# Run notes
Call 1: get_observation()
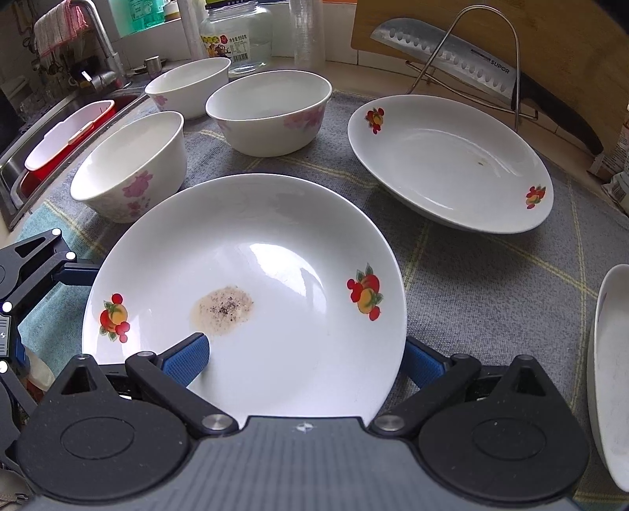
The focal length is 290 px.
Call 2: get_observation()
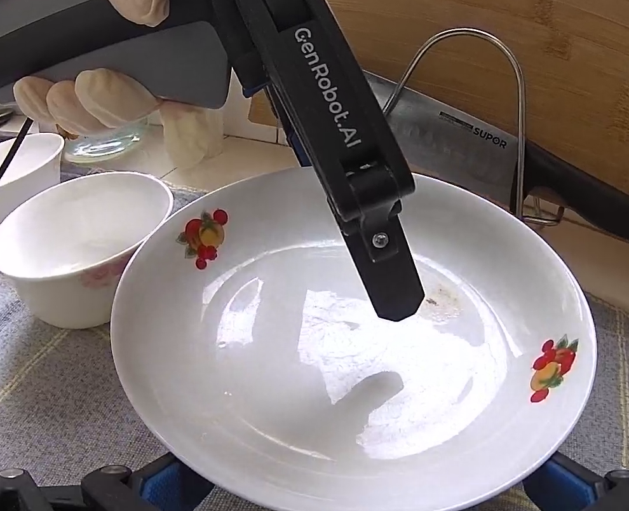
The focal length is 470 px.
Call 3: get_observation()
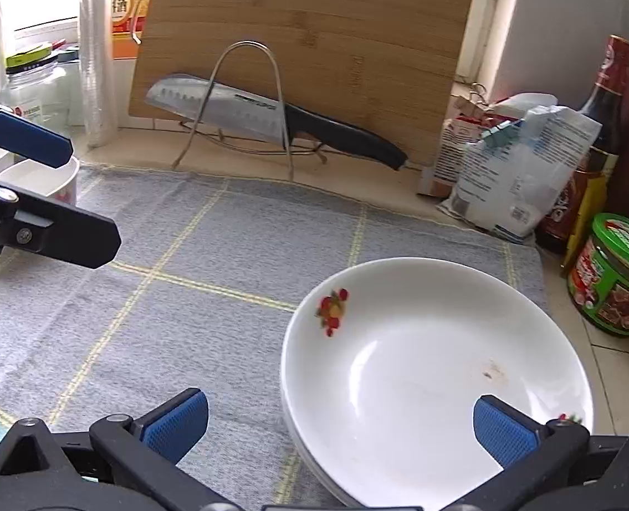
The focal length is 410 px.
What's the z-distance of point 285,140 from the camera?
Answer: The camera is 15.7 inches from point 285,140.
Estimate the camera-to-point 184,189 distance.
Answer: It's 16.0 inches away.
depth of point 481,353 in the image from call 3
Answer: The camera is 9.8 inches from point 481,353 in the image from call 3.
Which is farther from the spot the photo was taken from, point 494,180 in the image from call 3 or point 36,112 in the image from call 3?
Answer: Point 36,112 in the image from call 3, by depth.
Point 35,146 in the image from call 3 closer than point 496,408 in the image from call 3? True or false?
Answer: False.
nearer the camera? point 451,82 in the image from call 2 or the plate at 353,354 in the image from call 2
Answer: The plate at 353,354 in the image from call 2, by the look of it.
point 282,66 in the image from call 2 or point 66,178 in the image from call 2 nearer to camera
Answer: That would be point 282,66 in the image from call 2.
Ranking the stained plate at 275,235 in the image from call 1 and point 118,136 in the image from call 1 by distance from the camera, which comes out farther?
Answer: Looks like point 118,136 in the image from call 1.
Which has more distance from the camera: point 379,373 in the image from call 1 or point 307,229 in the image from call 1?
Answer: It's point 307,229 in the image from call 1.
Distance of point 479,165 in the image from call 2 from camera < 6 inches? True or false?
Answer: False.
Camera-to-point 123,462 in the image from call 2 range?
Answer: Estimated at 6.9 inches.
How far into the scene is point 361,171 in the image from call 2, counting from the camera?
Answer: The camera is 4.3 inches from point 361,171 in the image from call 2.
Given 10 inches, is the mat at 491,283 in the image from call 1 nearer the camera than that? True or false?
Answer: True.
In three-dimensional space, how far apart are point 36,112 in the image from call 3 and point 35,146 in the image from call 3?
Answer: It's about 15.1 inches.
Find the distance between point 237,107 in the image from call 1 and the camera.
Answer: I'd estimate 9.7 inches.
